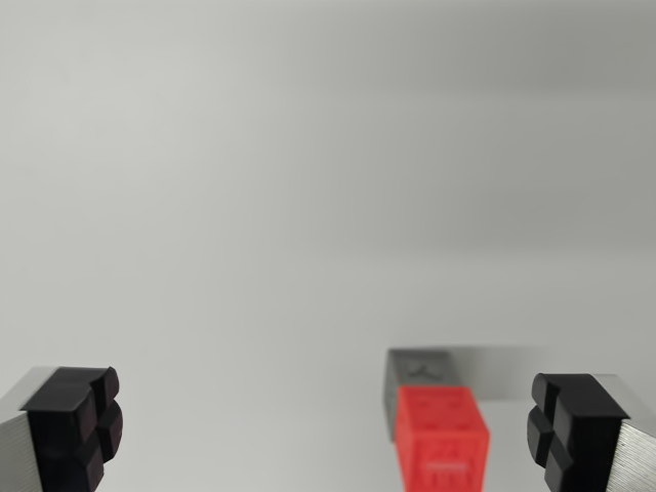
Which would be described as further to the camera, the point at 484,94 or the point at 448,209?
the point at 448,209

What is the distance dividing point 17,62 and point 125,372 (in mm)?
258

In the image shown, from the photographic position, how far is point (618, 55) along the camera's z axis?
0.374 meters

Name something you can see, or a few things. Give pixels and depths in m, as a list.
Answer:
- bright red plastic cube (443, 441): 0.357 m
- grey cube (420, 366): 0.441 m

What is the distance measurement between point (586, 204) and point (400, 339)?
0.186 metres

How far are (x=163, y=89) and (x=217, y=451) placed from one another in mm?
324

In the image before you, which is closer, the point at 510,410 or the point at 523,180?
the point at 523,180

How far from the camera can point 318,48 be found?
0.368m

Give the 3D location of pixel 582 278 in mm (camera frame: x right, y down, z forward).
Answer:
(206, 26, 434)

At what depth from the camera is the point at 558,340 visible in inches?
17.89

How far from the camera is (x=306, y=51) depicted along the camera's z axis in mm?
368

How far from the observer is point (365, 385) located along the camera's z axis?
466mm

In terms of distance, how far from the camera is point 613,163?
0.401 m

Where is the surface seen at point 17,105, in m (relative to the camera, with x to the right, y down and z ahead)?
(-0.229, -0.103, 0.377)

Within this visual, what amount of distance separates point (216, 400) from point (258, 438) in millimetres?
55

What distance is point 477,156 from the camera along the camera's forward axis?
15.62 inches

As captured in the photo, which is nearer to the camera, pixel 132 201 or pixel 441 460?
pixel 441 460

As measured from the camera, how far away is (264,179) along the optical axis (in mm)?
399
